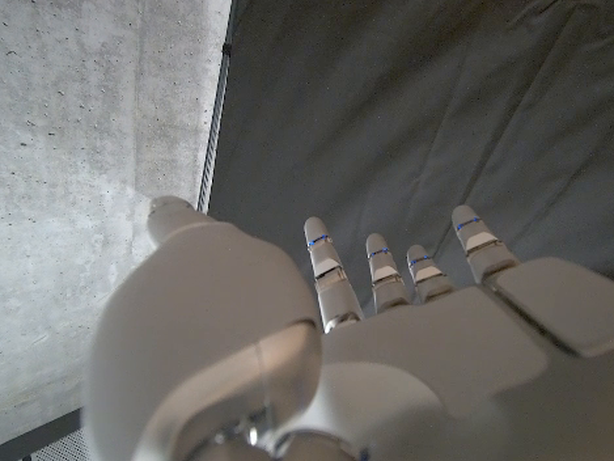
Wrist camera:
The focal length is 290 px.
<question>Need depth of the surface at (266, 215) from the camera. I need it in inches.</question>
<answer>33.1 inches</answer>
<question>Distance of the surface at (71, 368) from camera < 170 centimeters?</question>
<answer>Yes</answer>
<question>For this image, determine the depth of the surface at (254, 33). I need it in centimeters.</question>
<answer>75.6 centimeters</answer>
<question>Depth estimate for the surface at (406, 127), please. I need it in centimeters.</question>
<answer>50.0 centimeters</answer>
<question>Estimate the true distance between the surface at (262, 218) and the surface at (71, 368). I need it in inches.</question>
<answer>34.5 inches</answer>
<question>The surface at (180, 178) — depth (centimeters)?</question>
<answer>102.4 centimeters</answer>
